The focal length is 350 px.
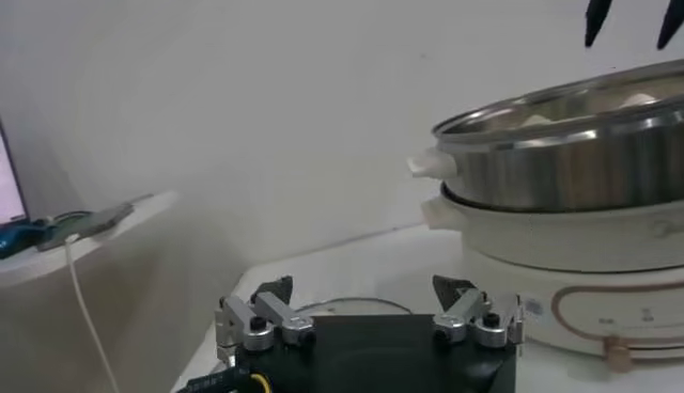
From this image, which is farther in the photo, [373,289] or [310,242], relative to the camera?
[310,242]

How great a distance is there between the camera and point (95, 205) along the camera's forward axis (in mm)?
748

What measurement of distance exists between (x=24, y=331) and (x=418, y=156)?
1044 millimetres

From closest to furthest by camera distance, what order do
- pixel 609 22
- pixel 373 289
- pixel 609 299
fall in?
pixel 609 299 → pixel 373 289 → pixel 609 22

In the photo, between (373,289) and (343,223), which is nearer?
(373,289)

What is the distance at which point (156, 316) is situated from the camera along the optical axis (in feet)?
2.679

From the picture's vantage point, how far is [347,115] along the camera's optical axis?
26.99 inches

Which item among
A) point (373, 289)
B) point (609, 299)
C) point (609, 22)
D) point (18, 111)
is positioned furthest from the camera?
point (18, 111)

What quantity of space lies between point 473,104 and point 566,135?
1.474ft

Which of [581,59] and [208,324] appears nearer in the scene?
[581,59]

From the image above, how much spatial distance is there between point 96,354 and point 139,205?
0.552 metres

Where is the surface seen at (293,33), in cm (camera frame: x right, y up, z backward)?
(-9.7, 30.9, -65.1)

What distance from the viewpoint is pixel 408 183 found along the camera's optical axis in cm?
71.8

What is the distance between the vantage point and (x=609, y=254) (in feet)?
0.884

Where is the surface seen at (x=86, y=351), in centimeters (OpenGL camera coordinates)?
(-64.2, -37.6, -86.0)

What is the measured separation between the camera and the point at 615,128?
0.239 m

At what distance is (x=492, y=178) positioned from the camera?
31.0 cm

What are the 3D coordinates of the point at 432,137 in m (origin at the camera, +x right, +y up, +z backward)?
(0.171, 0.123, -0.692)

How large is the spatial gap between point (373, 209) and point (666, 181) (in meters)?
0.524

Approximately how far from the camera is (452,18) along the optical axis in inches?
25.03

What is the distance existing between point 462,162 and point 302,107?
1.387 feet

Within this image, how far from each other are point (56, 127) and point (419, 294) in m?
0.779

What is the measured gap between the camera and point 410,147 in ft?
2.295
